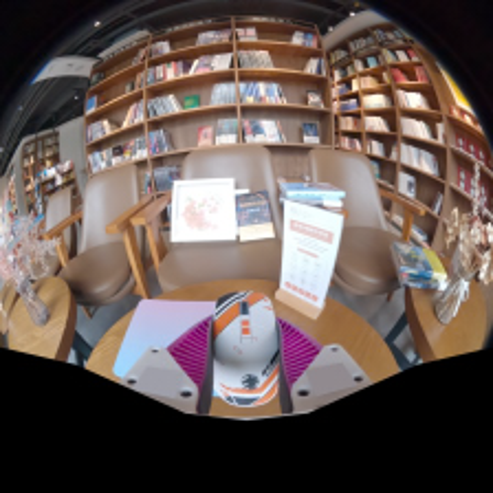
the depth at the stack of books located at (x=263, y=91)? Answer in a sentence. The distance from the camera to the stack of books located at (x=263, y=91) comes out to 124.8 cm.
